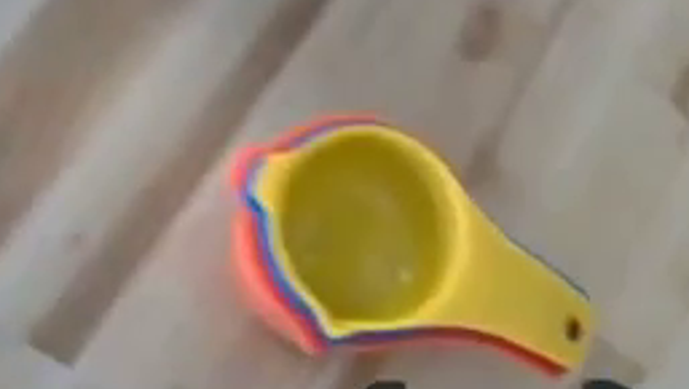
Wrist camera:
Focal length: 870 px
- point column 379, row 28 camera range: 0.39 m
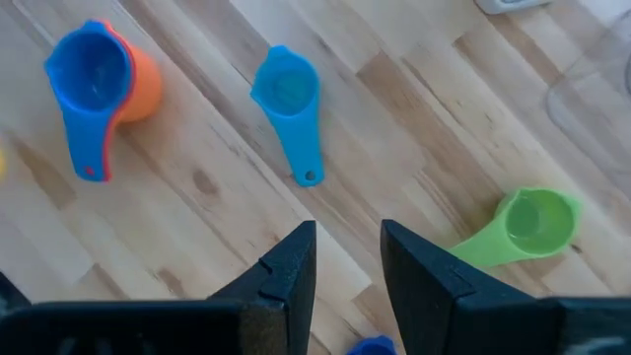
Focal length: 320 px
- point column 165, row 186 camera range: 0.35 m
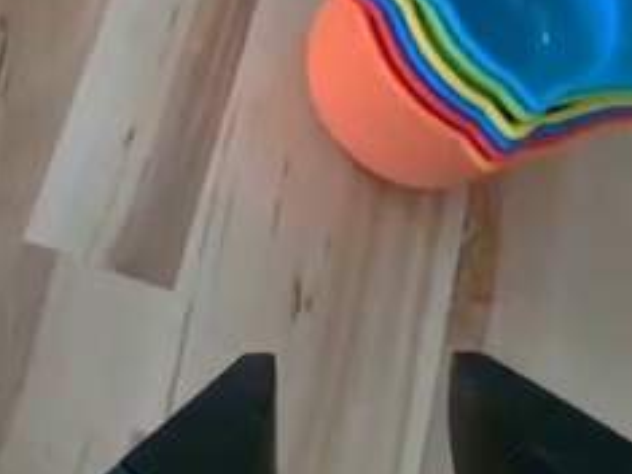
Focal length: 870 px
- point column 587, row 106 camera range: 0.24 m
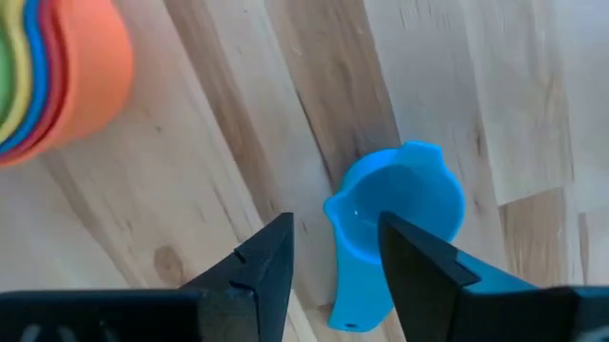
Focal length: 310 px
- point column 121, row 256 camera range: 0.19 m
